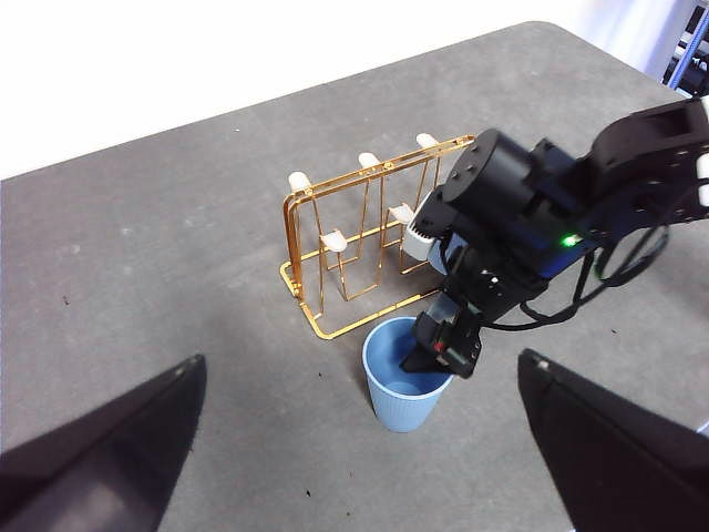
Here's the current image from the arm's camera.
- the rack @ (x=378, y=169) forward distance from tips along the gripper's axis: 405 mm
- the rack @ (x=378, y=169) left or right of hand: right
